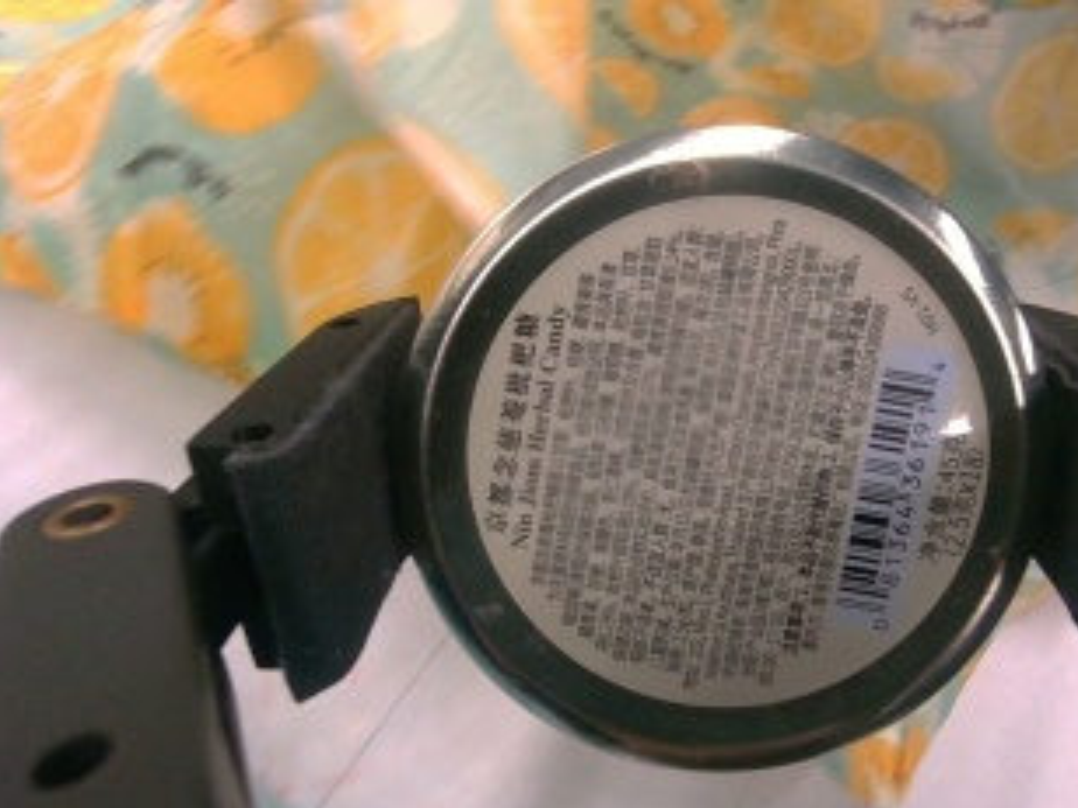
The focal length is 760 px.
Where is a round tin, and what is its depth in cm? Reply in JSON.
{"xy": [719, 376], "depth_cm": 7.1}
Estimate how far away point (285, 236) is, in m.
0.188
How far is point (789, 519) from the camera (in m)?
0.073
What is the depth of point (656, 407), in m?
0.071
